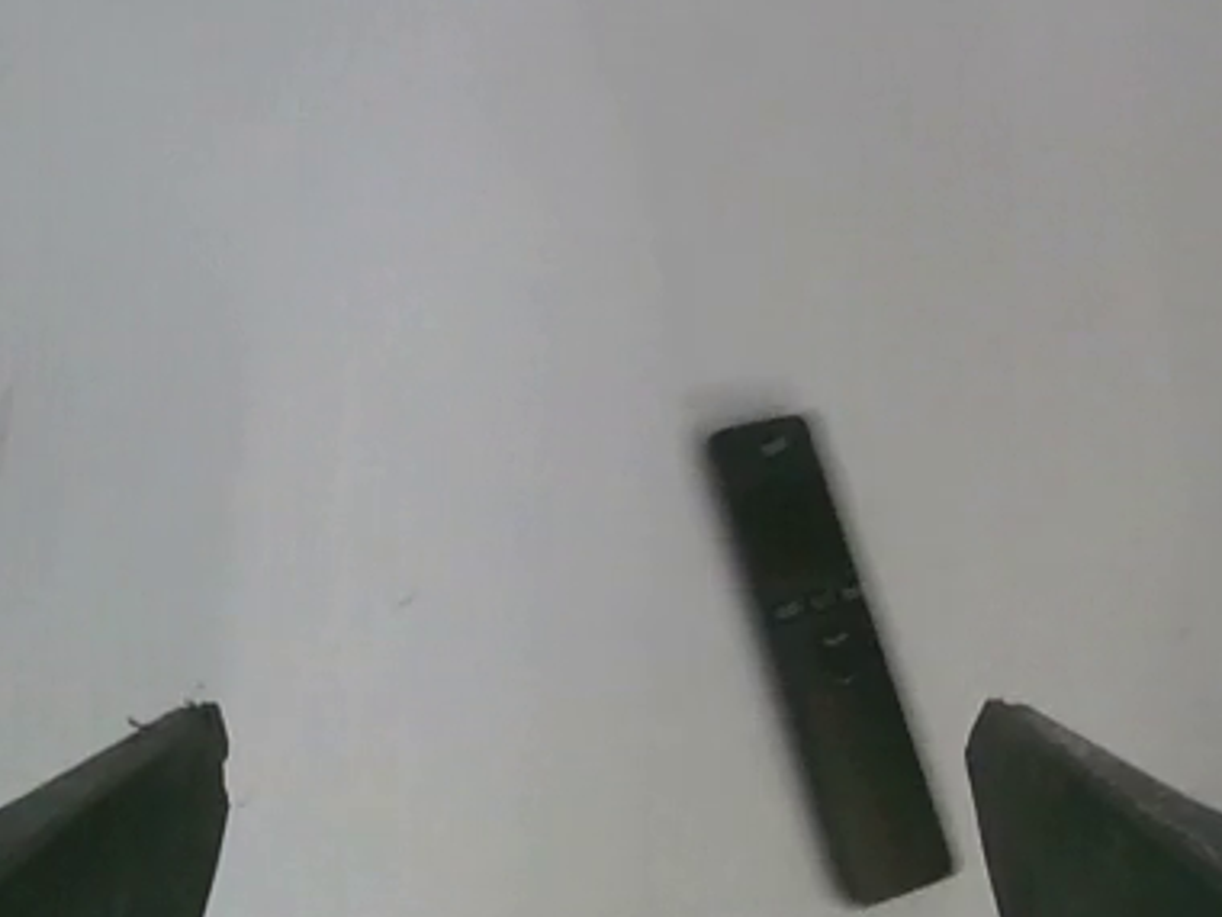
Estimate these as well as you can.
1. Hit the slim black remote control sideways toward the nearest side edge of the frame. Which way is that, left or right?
Right.
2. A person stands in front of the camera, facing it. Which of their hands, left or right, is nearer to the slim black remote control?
Left.
